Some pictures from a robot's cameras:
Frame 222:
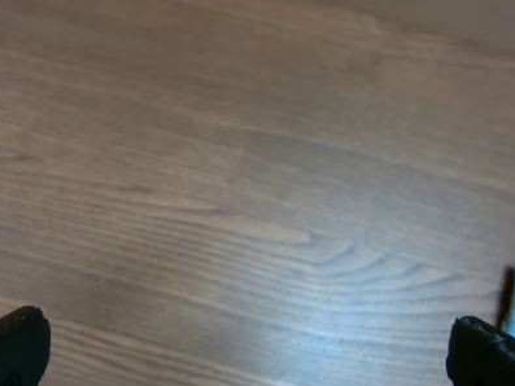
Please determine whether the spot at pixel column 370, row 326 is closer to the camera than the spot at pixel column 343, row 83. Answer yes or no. yes
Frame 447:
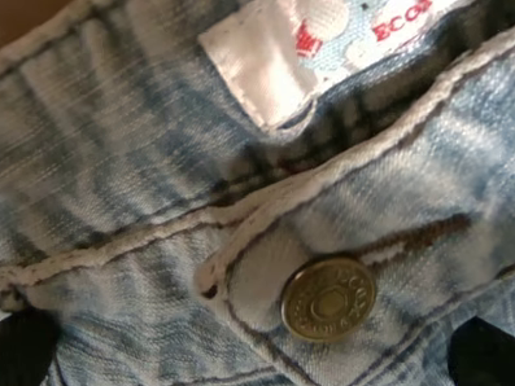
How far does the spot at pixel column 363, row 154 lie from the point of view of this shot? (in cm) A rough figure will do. It's roughly 8 cm from the lens.
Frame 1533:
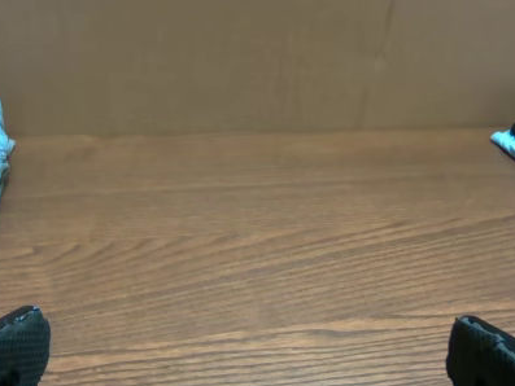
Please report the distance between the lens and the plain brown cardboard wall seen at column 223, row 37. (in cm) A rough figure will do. The camera is 55 cm from the plain brown cardboard wall seen at column 223, row 37.
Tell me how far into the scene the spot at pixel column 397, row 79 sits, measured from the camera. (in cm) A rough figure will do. I'd estimate 65 cm.
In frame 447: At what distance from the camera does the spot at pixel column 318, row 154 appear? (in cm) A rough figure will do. 8 cm.
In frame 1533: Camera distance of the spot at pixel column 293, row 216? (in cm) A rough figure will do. Maybe 45 cm.
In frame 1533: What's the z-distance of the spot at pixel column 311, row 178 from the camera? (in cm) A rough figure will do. 53 cm from the camera.
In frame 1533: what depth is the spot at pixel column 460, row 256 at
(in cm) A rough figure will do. It's 41 cm away.
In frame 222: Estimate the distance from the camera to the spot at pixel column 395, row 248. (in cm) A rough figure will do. 37 cm, roughly.
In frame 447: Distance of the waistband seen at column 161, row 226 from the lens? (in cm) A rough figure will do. 8 cm from the camera.
